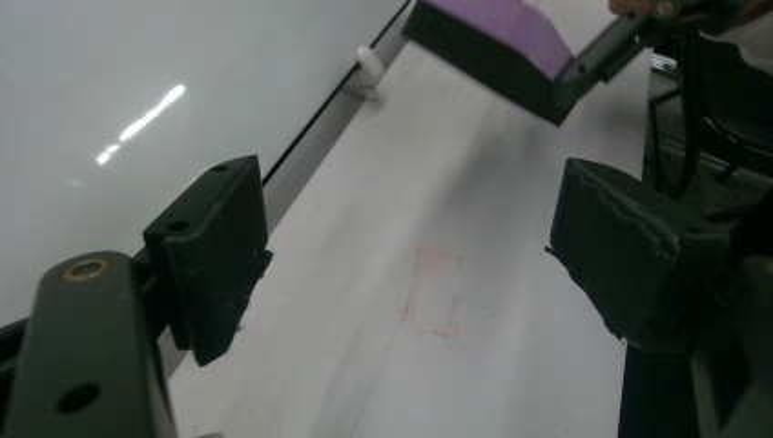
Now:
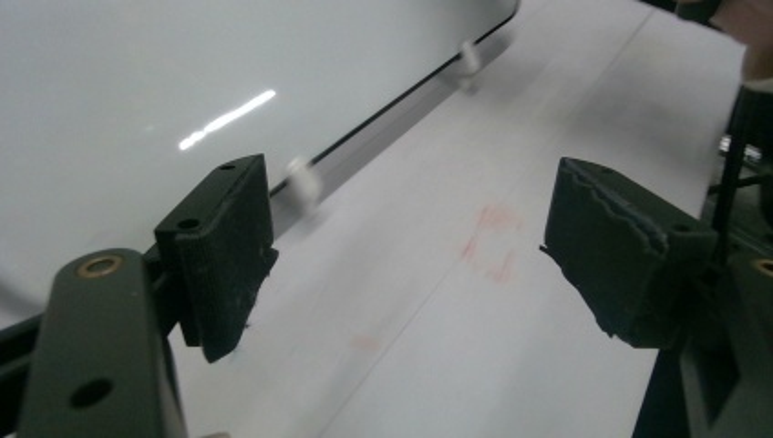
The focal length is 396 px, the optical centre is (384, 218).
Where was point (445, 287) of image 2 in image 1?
[390, 365]
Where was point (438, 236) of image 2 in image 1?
[372, 301]
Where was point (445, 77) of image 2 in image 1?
[348, 91]
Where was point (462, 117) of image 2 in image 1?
[375, 137]
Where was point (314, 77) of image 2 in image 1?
[173, 161]
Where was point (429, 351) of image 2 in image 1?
out of view
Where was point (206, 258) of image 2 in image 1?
on the gripper
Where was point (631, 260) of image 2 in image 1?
on the gripper
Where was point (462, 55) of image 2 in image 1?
[361, 64]
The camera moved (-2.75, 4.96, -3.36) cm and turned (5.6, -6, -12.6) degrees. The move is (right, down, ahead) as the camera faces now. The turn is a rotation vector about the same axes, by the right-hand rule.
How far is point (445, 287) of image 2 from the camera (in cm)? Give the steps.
In image 1: (390, 365)
Lens distortion: small
Without the rotation = (390, 365) rotated by (-5.6, 6, 12.6) degrees = (394, 413)
Disparity in y = 413 - 287 = 126 px
Pixels from centre = 413 - 218 = 195 px
Depth = (focal length * move down - pixels from centre * move ahead) / disparity = (396 * 4.96 - 195 * (-3.36)) / 126 = (1964.16 - (-655.2)) / 126 = 2619.36 / 126 = 20.8 cm
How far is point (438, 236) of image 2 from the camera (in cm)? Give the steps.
In image 1: (372, 301)
Lens distortion: small
Without the rotation = (372, 301) rotated by (-5.6, 6, 12.6) degrees = (391, 342)
Disparity in y = 342 - 236 = 106 px
Pixels from centre = 342 - 218 = 124 px
Depth = (focal length * move down - pixels from centre * move ahead) / disparity = (396 * 4.96 - 124 * (-3.36)) / 106 = (1964.16 - (-416.64)) / 106 = 2380.8 / 106 = 22.5 cm
